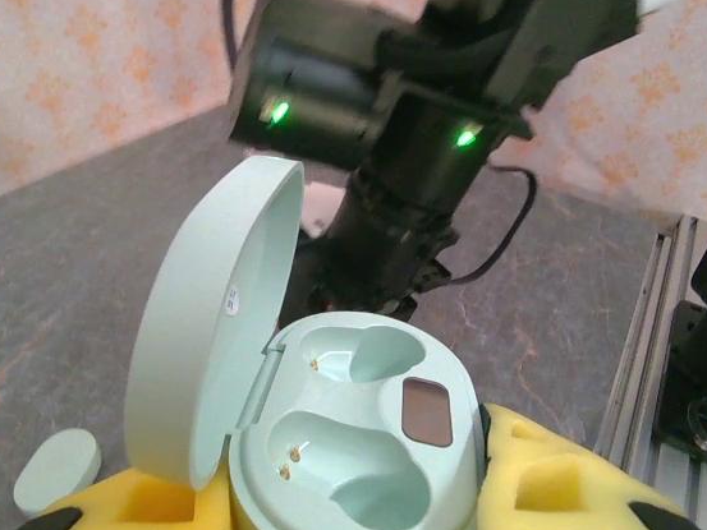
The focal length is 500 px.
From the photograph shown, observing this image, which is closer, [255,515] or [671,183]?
[255,515]

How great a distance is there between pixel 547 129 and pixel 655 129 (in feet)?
0.459

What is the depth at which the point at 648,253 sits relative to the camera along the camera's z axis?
2.064 feet

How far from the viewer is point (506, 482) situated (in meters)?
0.068

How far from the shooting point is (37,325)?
45.8 centimetres

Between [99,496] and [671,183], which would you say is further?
[671,183]

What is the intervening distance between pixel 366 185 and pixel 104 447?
0.289m

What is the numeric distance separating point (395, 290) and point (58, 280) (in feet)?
1.303

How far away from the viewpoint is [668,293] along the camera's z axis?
0.575 m

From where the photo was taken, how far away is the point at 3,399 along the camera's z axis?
397 mm

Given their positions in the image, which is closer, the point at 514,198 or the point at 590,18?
the point at 590,18

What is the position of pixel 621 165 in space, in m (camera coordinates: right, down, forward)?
(0.386, -0.144, 0.722)

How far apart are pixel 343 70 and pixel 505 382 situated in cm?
34.6

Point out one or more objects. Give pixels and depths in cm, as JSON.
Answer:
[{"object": "open case", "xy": [366, 452], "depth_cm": 8.2}, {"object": "spare case", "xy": [56, 470], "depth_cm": 33.3}]

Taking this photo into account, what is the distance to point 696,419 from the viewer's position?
16.92 inches

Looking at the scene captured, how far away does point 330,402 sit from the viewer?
8.7 centimetres

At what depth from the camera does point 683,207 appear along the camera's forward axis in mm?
707

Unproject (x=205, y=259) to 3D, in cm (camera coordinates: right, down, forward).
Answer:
(-2.0, -0.1, 6.7)
